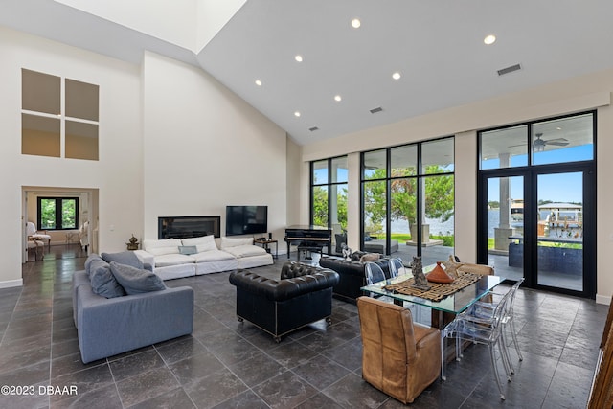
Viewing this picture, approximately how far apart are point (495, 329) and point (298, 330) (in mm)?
2274

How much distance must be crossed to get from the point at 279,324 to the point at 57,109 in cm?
754

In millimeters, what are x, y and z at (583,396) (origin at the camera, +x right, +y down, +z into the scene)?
(2429, 1678, 2580)

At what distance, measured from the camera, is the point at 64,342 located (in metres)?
3.57

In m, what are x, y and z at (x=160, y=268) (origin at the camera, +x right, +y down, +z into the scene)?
(-3.29, 1.45, 6.63)

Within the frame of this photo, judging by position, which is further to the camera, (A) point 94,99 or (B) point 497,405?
(A) point 94,99

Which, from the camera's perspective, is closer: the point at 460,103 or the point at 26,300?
the point at 26,300

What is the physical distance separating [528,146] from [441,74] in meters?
2.24

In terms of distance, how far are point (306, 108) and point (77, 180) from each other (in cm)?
611

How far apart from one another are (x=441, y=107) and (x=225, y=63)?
555cm

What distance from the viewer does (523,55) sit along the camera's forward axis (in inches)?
195

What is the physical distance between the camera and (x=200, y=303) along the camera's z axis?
506 cm

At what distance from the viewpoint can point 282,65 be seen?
6992 mm

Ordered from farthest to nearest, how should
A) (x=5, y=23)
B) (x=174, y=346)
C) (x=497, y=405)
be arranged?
(x=5, y=23), (x=174, y=346), (x=497, y=405)

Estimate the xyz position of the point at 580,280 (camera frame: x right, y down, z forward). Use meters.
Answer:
(4.95, 1.37, 5.32)

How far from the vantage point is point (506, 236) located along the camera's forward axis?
614 centimetres

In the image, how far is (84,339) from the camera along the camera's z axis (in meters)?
3.02

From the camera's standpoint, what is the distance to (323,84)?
7.16 m

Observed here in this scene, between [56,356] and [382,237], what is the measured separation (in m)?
7.19

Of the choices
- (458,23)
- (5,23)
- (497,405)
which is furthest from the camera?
(5,23)

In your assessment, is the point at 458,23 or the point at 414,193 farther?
the point at 414,193

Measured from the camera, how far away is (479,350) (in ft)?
11.3

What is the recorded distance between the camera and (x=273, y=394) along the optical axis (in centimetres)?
260
